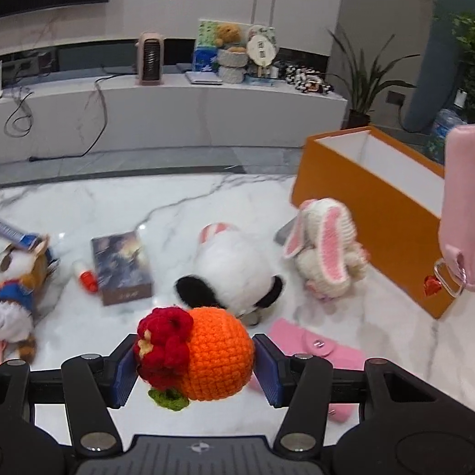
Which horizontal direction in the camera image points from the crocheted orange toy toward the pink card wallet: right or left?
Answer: Right.
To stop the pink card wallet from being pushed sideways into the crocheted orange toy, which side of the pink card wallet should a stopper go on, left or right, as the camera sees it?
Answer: Left.
